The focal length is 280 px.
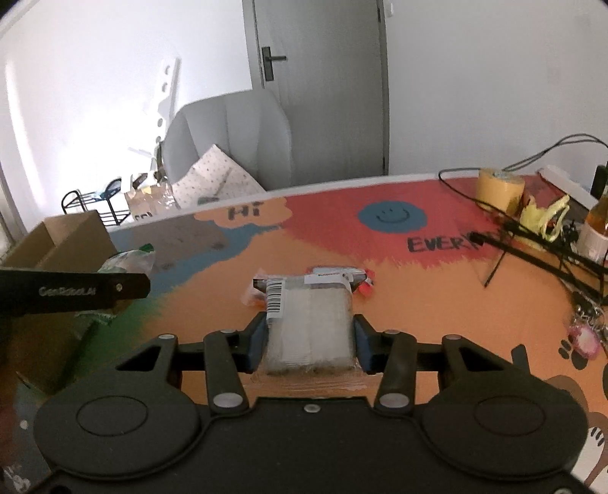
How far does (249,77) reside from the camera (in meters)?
1.494

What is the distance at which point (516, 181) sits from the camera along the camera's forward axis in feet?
1.108

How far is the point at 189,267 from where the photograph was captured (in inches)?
12.75

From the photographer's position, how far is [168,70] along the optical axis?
1342 mm

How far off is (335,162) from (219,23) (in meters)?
1.257

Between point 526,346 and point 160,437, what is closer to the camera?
point 160,437

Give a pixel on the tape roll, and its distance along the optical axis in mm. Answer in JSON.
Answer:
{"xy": [500, 188], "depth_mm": 339}

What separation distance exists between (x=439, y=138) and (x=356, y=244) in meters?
1.137

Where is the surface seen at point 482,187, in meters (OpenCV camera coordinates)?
(0.258, -0.096, 0.367)

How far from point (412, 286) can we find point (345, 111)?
172.6 centimetres

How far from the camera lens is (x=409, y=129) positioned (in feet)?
4.837

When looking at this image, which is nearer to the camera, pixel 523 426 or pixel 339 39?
pixel 523 426

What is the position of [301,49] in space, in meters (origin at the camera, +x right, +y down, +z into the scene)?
(-0.064, -1.237, 1.433)

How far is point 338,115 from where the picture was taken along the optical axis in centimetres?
171.1

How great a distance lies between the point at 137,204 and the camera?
153.9 centimetres

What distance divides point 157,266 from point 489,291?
0.390 m

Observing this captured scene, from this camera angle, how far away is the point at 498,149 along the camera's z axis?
2.579ft

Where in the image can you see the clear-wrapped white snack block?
[309, 323]

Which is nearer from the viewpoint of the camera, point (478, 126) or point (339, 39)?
point (478, 126)
